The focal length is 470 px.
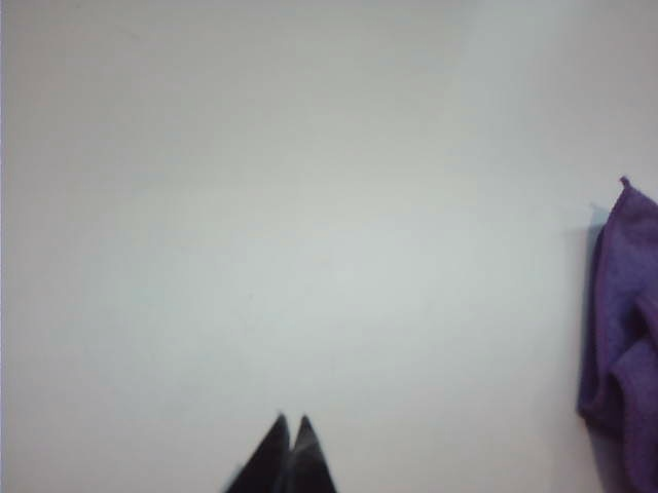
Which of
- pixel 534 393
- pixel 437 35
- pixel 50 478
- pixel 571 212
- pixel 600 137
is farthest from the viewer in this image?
pixel 437 35

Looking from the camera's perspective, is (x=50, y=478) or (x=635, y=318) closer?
(x=50, y=478)

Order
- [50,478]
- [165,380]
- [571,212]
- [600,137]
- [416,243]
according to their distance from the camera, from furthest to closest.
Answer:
[600,137] → [571,212] → [416,243] → [165,380] → [50,478]

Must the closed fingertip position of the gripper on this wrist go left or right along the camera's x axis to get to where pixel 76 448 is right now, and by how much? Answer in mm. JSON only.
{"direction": "left", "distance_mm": 75}

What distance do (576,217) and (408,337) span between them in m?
0.143

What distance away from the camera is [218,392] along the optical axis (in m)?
0.171

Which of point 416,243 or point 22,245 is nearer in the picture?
point 22,245

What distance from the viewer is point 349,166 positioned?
0.264m

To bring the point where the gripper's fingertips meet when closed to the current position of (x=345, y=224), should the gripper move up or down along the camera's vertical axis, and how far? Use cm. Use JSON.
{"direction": "up", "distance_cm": 5.0}

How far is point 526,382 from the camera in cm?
19.9

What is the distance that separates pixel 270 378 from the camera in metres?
0.179

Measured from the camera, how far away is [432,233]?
24.3 cm

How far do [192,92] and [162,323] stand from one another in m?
0.154

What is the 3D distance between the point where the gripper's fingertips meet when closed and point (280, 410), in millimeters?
81

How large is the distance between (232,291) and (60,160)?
0.361 feet

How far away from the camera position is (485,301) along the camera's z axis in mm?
223

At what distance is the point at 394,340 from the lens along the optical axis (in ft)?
0.654

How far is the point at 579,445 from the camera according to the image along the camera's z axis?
7.33 inches

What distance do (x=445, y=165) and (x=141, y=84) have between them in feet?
0.607

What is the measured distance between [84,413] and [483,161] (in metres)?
0.247

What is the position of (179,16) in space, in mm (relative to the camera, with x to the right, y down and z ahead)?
(-110, -161, 327)

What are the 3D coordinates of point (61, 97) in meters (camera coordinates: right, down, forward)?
(-0.149, -0.081, 0.253)

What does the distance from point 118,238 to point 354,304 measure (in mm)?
107

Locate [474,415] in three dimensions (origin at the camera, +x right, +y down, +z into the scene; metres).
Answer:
(0.054, 0.066, 0.185)

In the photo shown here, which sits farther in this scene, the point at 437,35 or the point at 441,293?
the point at 437,35

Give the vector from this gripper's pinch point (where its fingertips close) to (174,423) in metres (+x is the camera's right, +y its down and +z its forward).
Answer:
(-0.047, 0.023, 0.067)

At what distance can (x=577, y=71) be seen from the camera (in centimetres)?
39.8
